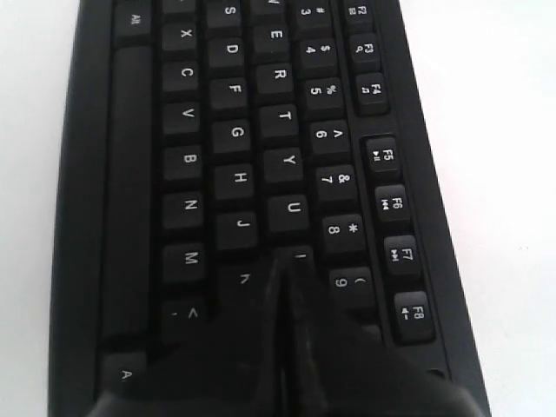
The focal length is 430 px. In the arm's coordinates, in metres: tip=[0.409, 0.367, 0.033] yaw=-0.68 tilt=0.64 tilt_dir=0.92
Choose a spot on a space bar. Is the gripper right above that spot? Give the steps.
Space bar: at (128, 208)
Where the gripper would land: (281, 312)
Offset right in the picture ~ -0.057 m
Offset up in the picture ~ 0.035 m
Picture right, in the arm's axes = (cos(yaw), sin(yaw)) = (cos(-0.68), sin(-0.68)) = (0.778, -0.629)
Picture up, in the arm's axes = (-sin(yaw), cos(yaw)) = (0.629, 0.778)
Move = offset right * picture right + offset up * picture up = -0.057 * (0.778, -0.629) + 0.035 * (0.629, 0.778) = (-0.022, 0.063) m
Goal = tip + move = (0.409, 0.367) + (-0.022, 0.063) = (0.387, 0.430) m
Length of the move = sqrt((-0.022)**2 + 0.063**2) = 0.067 m
Lined up (within 0.02 m)? 0.067 >= 0.02, so no
